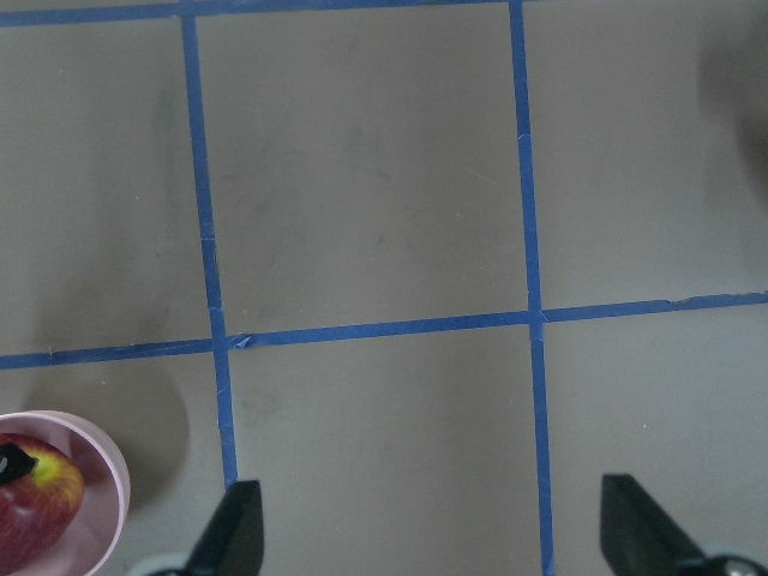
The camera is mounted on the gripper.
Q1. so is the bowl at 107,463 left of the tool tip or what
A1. yes

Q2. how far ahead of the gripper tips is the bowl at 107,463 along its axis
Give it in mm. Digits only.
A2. 185

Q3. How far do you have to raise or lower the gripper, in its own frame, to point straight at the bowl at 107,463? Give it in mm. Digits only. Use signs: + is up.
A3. -73

